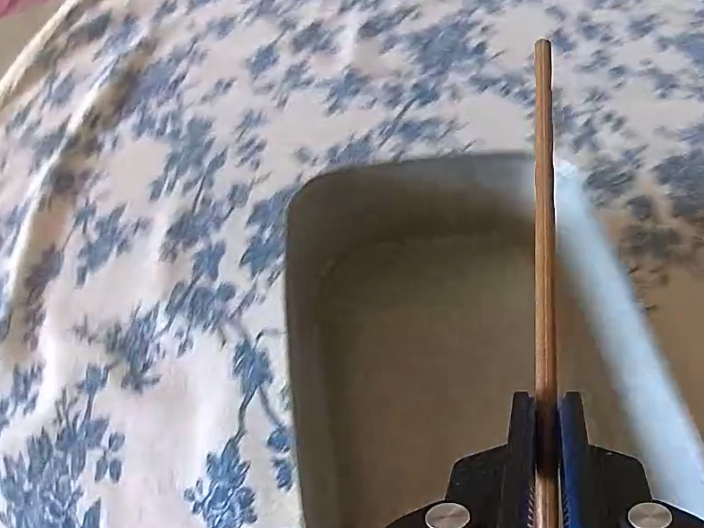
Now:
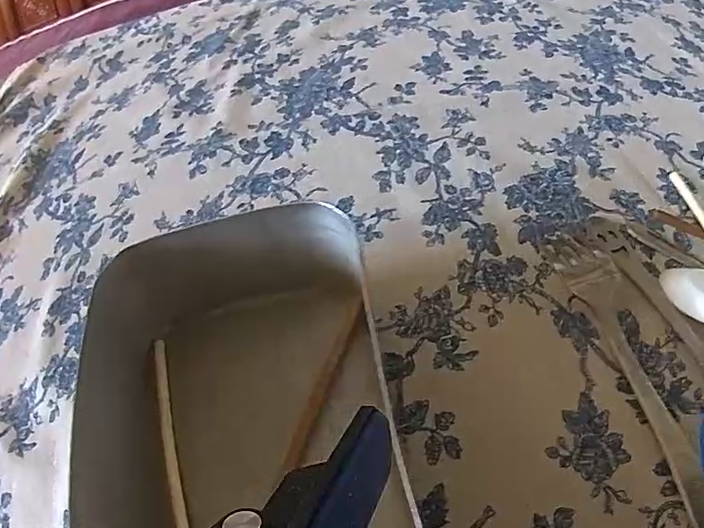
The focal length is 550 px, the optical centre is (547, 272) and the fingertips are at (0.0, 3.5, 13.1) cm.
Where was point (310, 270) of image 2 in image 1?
[496, 216]
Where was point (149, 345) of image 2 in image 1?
[317, 279]
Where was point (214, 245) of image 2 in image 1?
[407, 182]
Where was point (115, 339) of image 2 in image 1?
[299, 272]
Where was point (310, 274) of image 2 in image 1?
[495, 220]
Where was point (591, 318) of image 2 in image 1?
out of view
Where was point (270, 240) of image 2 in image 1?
[466, 184]
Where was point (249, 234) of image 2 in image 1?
[446, 176]
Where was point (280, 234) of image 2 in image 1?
[478, 179]
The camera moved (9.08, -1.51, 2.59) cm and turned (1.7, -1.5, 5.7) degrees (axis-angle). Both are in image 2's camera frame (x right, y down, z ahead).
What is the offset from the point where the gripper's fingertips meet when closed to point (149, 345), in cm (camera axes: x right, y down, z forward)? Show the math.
Same point in image 1: (317, 279)
Lens distortion: too large to triangulate
Depth by eye ~ 20.4 cm
Right of the camera ~ -18.4 cm
Down from the camera ~ 3.3 cm
Offset = (right, down, depth) - fingertips = (-18.4, 3.3, 20.4) - (0.0, 3.5, 13.1) = (-18.4, -0.2, 7.3) cm
Between the fingers? no
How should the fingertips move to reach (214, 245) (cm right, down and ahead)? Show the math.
Same point in image 1: (407, 182)
Lens distortion: too large to triangulate
Depth by eye ~ 20.7 cm
Right of the camera ~ -14.4 cm
Down from the camera ~ -1.2 cm
Offset = (right, down, depth) - fingertips = (-14.4, -1.2, 20.7) - (0.0, 3.5, 13.1) = (-14.4, -4.7, 7.6) cm
Between the fingers? no
